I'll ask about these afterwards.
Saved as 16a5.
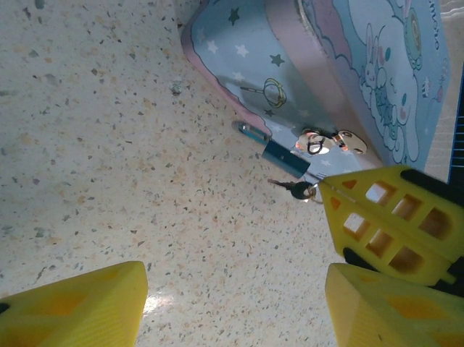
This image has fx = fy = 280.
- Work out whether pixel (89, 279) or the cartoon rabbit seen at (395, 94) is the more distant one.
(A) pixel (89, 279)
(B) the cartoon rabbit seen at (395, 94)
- B
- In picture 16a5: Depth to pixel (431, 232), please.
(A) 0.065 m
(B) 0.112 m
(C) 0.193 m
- B
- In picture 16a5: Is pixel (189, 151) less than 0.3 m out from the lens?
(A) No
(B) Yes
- B
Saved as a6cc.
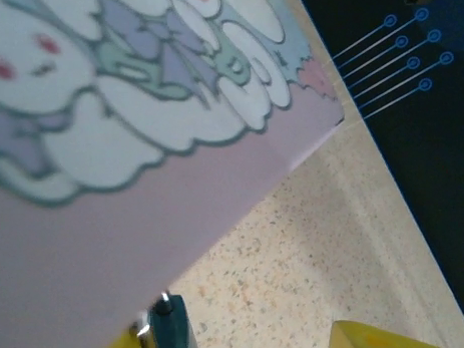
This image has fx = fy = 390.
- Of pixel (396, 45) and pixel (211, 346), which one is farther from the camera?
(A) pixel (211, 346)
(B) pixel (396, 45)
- B
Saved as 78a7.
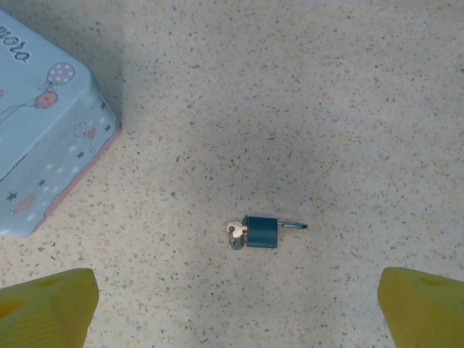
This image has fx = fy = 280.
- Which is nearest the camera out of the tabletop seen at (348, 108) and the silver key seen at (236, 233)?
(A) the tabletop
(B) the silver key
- B
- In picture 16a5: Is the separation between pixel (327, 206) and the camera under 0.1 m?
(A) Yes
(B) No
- B
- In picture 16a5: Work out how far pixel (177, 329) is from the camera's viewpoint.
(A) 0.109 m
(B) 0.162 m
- B
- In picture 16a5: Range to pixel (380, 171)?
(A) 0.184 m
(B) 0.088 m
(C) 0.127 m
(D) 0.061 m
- C
